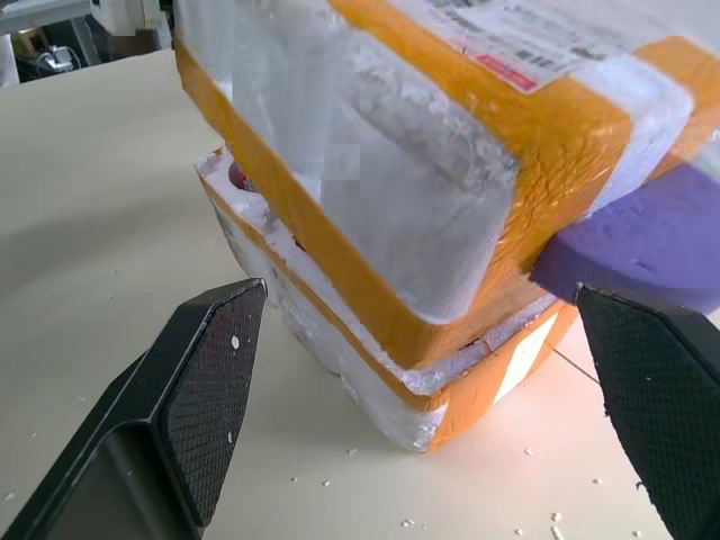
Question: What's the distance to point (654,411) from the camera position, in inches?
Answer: about 2.9 in

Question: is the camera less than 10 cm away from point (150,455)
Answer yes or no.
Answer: yes

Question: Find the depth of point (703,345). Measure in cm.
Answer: about 6.6 cm

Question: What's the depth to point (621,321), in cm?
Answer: about 8.3 cm

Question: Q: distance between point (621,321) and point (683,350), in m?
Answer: about 0.017 m

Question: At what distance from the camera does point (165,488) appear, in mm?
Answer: about 63 mm

